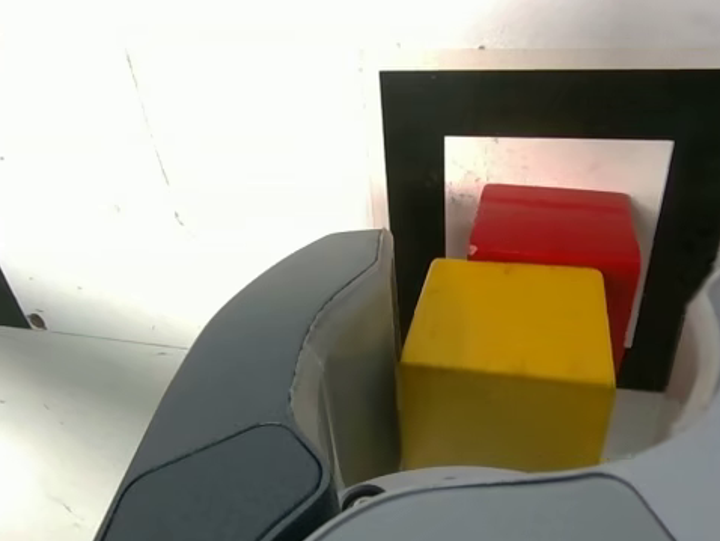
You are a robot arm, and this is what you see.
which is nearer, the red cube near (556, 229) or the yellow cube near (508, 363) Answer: the yellow cube
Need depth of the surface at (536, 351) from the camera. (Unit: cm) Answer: around 11.0 centimeters
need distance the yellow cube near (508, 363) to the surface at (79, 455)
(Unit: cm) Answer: around 28.3 centimeters
